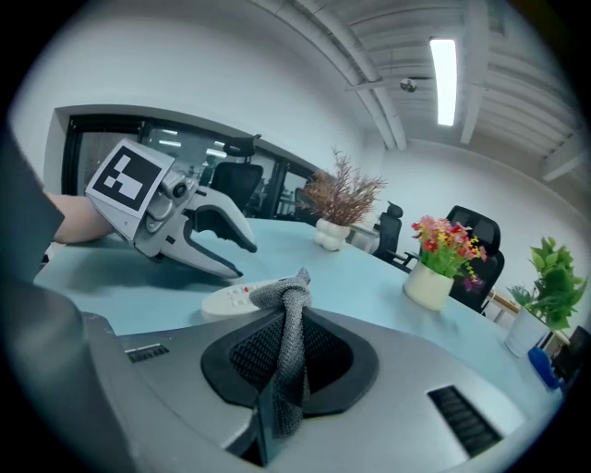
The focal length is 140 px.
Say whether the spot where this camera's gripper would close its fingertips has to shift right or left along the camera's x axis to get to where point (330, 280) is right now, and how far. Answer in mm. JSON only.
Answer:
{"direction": "right", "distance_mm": 78}

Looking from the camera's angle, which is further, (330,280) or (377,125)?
(377,125)

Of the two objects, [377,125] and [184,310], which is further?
[377,125]

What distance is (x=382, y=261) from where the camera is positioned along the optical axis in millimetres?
469

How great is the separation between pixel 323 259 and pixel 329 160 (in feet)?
7.724

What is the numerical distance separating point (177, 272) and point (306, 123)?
2224 mm

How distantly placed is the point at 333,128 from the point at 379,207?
177.6 cm

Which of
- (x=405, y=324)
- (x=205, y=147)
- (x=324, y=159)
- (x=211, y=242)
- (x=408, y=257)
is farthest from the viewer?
(x=324, y=159)

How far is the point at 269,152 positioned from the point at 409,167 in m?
2.697

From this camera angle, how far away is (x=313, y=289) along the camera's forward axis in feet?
0.745

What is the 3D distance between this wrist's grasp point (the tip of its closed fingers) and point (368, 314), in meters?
0.166

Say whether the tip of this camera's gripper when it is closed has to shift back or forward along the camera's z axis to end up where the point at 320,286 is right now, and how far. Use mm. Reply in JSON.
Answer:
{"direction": "forward", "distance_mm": 134}

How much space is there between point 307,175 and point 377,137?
1.945 meters

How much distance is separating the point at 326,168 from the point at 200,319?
2549 mm

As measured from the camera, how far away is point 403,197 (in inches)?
90.96

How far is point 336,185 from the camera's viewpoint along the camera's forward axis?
1.206ft

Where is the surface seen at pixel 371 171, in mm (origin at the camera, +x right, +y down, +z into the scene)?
(1660, -1438, 2638)

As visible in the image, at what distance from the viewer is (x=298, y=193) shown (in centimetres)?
224.8

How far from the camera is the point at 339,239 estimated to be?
420 millimetres

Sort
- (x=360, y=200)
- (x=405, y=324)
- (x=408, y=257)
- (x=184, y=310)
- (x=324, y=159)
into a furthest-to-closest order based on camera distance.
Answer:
(x=324, y=159) > (x=408, y=257) > (x=360, y=200) > (x=405, y=324) > (x=184, y=310)

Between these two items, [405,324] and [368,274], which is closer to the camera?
[405,324]

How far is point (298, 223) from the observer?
757 millimetres

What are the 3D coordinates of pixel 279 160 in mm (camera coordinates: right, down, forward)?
(-249, -1233, 2050)

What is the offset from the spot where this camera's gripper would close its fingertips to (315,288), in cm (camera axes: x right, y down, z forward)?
(4.2, 3.5, 12.5)

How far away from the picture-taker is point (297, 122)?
1.553 m

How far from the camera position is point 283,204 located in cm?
241.0

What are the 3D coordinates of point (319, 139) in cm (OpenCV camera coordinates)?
(38.7, -153.1, 188.6)
